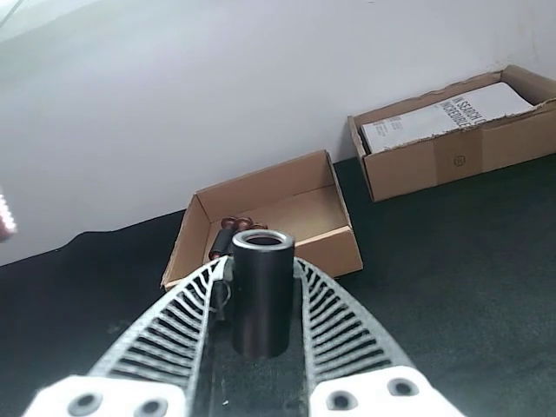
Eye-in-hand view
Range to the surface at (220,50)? about 16.3 inches
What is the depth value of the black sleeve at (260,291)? about 4.6 inches
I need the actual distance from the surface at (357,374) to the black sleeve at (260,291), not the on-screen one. about 1.7 inches
